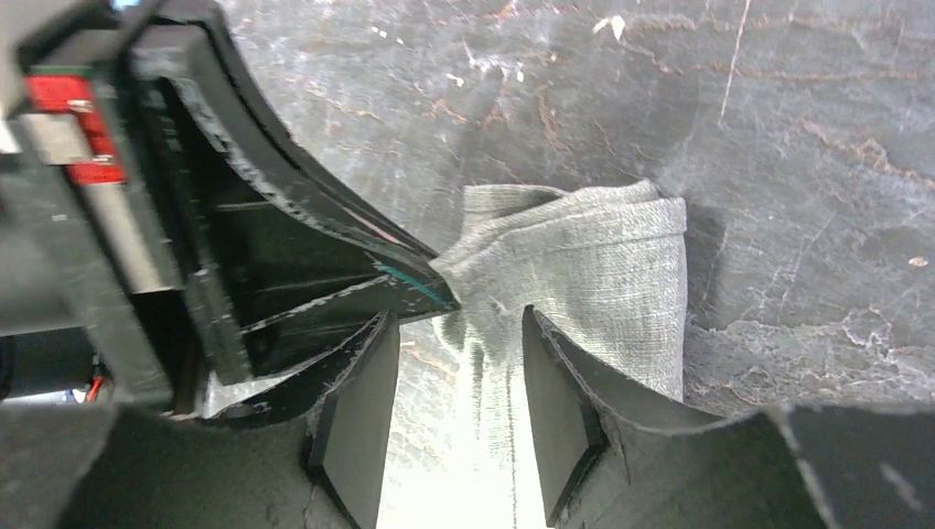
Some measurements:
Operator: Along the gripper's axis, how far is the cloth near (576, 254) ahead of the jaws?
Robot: 16 millimetres
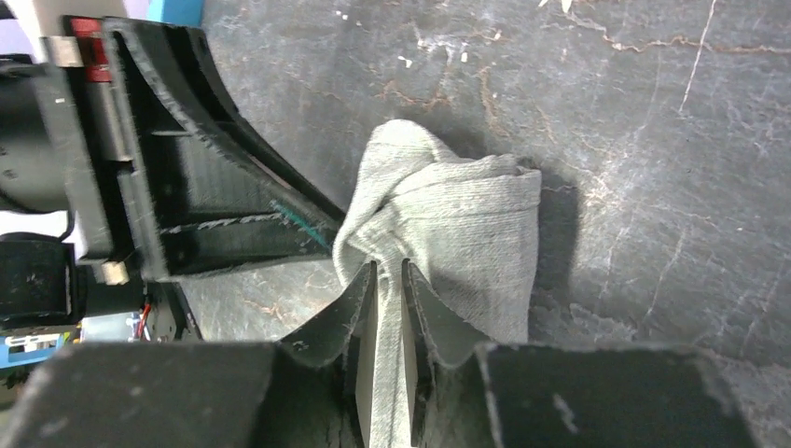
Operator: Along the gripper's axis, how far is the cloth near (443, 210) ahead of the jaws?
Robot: 9 millimetres
